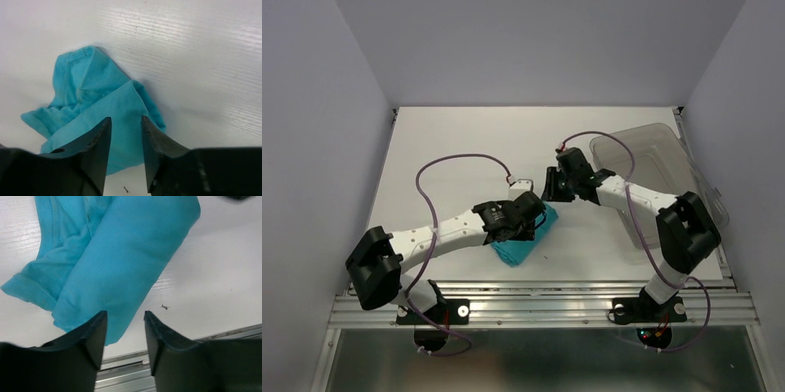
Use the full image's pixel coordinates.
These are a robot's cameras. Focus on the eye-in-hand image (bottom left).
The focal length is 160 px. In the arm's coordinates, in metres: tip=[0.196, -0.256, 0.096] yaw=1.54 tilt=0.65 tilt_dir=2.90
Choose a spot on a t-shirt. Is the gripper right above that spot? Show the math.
T-shirt: pixel (123, 257)
Going straight down, the gripper lands at: (121, 299)
Offset right in the picture ≈ 0.003 m
Offset up in the picture ≈ 0.051 m
Picture right, in the arm's axes = (cos(yaw), sin(yaw)) = (cos(1.54), sin(1.54)) = (0.031, 1.000)
Picture up, in the arm's axes = (-sin(yaw), cos(yaw)) = (-1.000, 0.031)
Move = offset right × picture right + offset up × picture up = 0.003 × (0.031, 1.000) + 0.051 × (-1.000, 0.031) = (-0.051, 0.005) m
Goal = tip + move = (0.196, -0.256) + (-0.051, 0.005) = (0.145, -0.251) m
Distance to move = √((-0.051)² + 0.005²) = 0.051 m
Lined up (within 0.02 m)? 0.051 ≥ 0.02, so no
